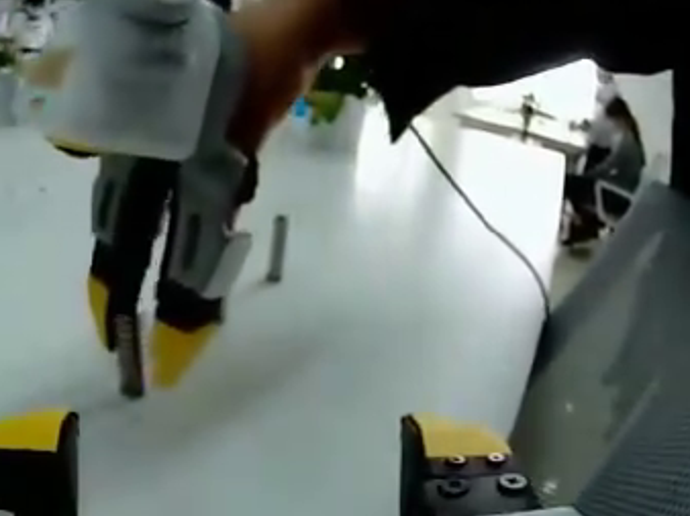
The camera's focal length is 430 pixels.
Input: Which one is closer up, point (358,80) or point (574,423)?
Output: Point (574,423) is nearer.
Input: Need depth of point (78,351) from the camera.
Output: 239 mm from the camera.
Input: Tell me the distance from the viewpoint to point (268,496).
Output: That's 184 mm.
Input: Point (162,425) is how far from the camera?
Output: The depth is 207 mm.
